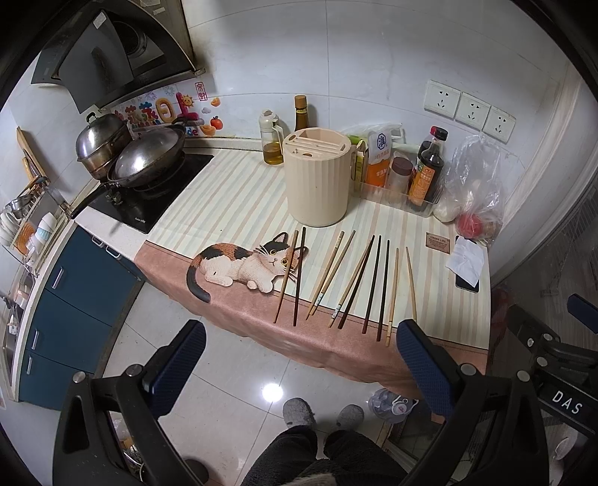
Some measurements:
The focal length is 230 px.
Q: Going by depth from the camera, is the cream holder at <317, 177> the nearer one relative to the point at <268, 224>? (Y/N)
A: Y
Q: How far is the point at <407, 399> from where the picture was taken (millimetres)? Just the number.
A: 706
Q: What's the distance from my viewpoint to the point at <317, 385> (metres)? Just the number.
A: 1.023
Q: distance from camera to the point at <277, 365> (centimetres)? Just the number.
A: 109.1
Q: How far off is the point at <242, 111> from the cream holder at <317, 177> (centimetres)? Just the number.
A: 47.4
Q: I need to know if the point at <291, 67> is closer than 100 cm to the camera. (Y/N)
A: Y
